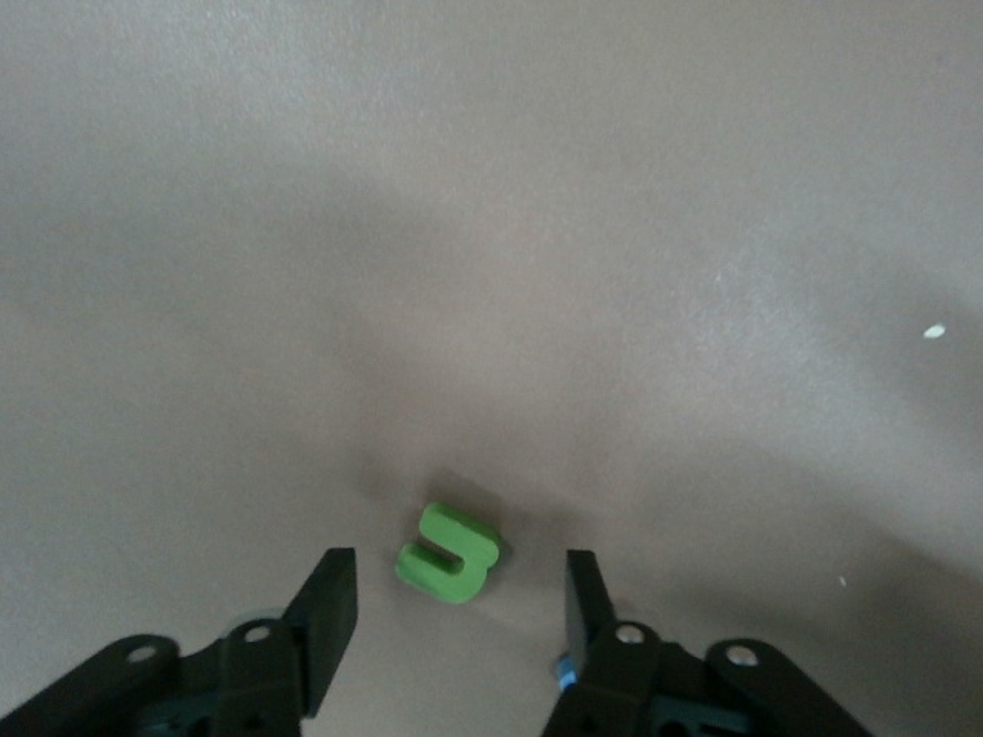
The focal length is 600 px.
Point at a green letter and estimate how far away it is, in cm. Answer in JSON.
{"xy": [475, 555], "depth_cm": 16.0}
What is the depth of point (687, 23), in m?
0.147
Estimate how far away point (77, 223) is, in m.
0.157
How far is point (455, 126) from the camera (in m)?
0.152
